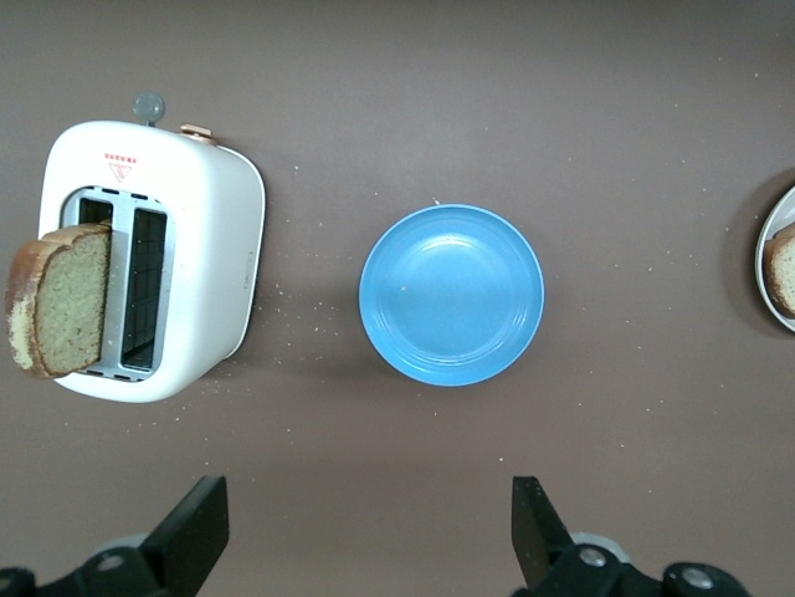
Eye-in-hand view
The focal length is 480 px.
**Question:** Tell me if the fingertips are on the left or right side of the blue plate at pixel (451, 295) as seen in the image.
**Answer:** left

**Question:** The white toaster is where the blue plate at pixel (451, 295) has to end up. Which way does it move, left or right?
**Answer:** left

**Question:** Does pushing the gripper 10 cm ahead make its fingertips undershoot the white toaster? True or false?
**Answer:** true

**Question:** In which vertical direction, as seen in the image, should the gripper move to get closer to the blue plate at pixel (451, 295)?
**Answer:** up

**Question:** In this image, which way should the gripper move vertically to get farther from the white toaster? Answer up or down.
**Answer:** down

